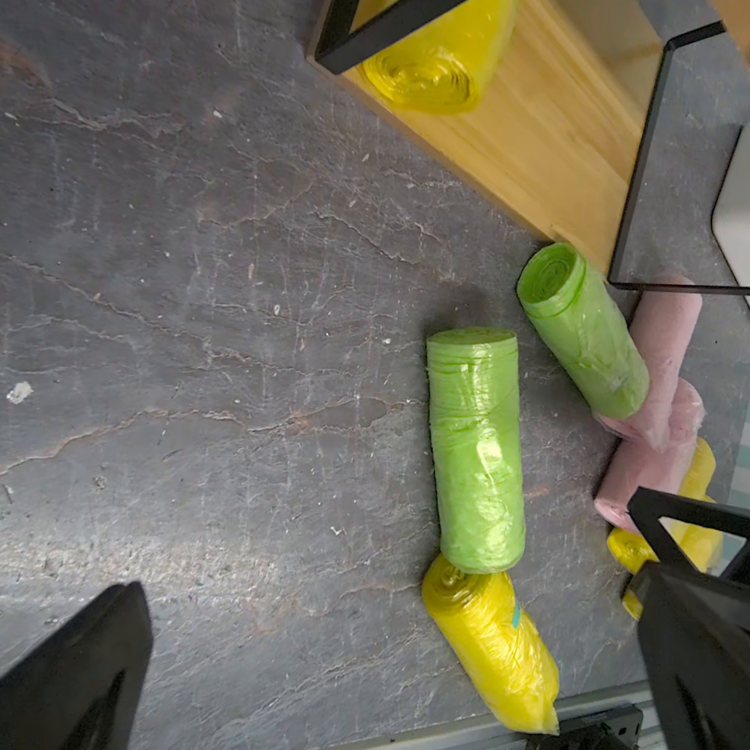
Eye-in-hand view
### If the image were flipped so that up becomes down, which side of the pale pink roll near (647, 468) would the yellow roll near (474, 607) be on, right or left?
left

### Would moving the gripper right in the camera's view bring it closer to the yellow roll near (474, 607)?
yes

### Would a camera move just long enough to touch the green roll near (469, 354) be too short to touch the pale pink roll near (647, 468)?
yes

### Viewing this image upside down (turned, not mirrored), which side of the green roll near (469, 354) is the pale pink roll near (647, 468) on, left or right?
left

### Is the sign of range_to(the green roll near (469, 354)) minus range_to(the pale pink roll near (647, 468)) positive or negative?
negative

